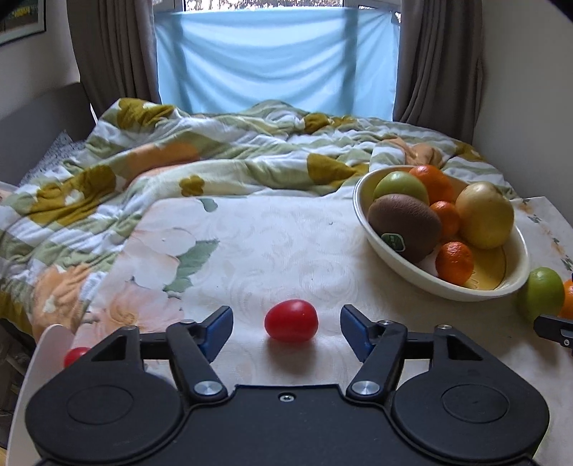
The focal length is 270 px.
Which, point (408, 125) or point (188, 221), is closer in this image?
point (188, 221)

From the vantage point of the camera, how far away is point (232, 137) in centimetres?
78.5

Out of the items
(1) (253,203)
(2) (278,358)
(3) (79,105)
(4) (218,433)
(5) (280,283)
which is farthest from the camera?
(3) (79,105)

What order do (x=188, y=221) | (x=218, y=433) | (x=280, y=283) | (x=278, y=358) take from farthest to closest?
1. (x=188, y=221)
2. (x=280, y=283)
3. (x=278, y=358)
4. (x=218, y=433)

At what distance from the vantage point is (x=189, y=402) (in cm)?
5.8

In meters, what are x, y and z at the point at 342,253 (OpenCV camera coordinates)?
(0.049, 0.003, 0.234)

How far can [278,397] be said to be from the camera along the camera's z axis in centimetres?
6.0

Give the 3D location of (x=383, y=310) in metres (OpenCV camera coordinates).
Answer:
(0.073, 0.045, 0.190)

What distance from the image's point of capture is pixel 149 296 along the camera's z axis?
19.9 centimetres

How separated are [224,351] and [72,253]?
603mm

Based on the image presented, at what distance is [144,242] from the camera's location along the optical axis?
247 mm

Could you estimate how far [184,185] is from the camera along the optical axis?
0.612 meters

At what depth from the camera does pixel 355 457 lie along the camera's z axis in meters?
0.040

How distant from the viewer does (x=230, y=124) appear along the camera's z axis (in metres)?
0.791

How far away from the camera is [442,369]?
0.063 metres

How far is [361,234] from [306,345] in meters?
0.127

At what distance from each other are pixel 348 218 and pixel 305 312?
0.136 meters

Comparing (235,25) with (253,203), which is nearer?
(253,203)

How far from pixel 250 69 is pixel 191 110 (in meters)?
0.406

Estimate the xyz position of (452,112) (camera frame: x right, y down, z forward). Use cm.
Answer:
(87.3, -73.1, 107.3)

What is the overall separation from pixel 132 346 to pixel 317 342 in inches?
4.91

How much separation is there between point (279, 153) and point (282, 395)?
729 millimetres

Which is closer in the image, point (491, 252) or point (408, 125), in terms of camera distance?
point (491, 252)
